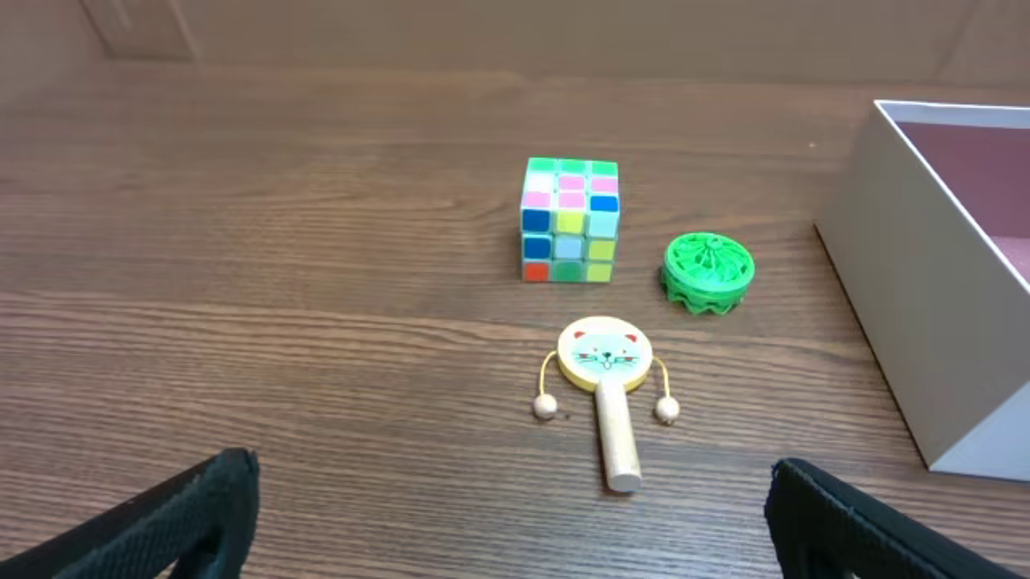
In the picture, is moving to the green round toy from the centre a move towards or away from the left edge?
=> away from
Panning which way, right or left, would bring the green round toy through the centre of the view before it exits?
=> right
